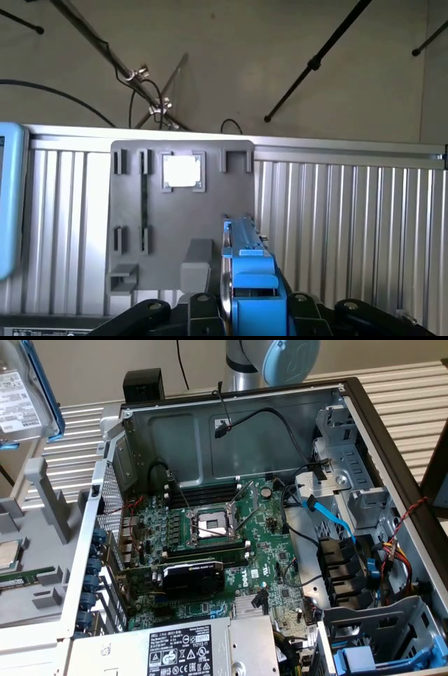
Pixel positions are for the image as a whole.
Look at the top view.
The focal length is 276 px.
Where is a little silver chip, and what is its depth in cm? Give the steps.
Position in the image: (182, 171)
Opposite edges: (163, 171), (200, 171)
Span in the image = 200 - 163 = 37 px
True span ≈ 5.2 cm
Distance from the camera = focal length * true span / span in the image = 276 * 5.2 / 37 = 38.8 cm
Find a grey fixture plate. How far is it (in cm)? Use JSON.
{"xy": [210, 218], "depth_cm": 40.0}
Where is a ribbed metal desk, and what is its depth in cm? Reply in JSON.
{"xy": [350, 231], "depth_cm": 41.3}
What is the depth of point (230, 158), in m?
0.40
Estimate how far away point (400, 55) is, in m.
1.29
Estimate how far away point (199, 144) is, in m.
0.40
